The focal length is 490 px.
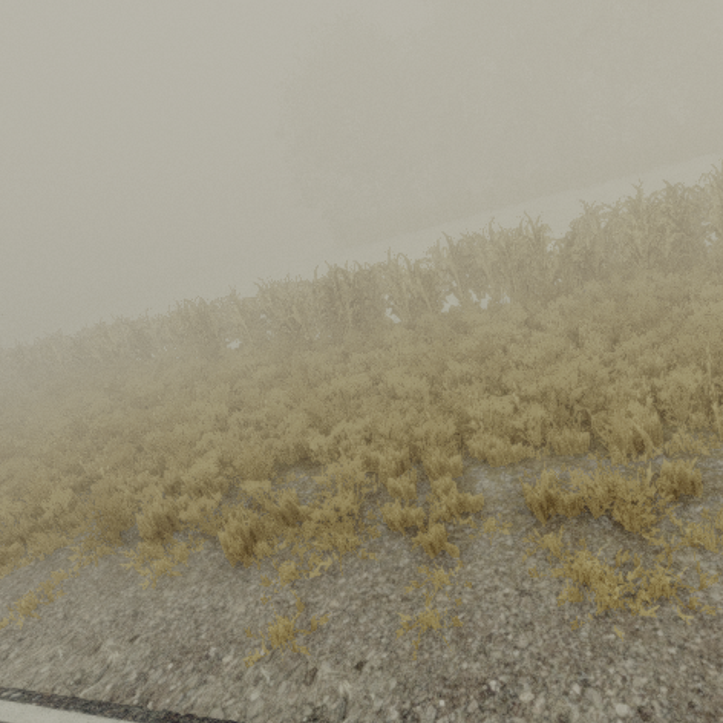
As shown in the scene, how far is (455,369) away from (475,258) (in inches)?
209

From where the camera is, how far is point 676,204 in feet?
31.6

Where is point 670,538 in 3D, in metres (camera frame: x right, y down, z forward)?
(2.53, 1.45, 3.79)

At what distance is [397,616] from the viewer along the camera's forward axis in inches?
156

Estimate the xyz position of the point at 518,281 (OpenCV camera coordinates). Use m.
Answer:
(3.60, -1.80, 11.12)

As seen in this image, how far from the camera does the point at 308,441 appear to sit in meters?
7.22

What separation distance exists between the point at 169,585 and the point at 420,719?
3429 millimetres

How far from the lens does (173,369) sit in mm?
14667

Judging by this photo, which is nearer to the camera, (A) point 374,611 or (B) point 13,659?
(A) point 374,611

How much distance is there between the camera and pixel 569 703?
2868 mm

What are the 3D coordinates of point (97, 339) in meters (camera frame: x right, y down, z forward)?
(-10.45, -0.80, 20.16)

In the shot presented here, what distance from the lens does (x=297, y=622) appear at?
426 cm

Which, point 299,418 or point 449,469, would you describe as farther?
point 299,418

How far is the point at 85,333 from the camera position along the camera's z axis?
25.8 m

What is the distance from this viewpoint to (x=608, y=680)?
2926mm

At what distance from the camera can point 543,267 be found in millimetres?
10516

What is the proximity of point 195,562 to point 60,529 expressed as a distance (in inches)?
134

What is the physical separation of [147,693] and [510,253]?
10267 millimetres

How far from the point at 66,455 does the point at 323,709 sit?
8910 mm

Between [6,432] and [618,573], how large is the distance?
15.5 meters

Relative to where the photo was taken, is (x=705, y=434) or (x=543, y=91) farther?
(x=543, y=91)

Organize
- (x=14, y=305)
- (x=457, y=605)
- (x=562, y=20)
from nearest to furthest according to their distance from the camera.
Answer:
1. (x=457, y=605)
2. (x=562, y=20)
3. (x=14, y=305)

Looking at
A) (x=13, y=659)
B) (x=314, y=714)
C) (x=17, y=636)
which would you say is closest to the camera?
(x=314, y=714)
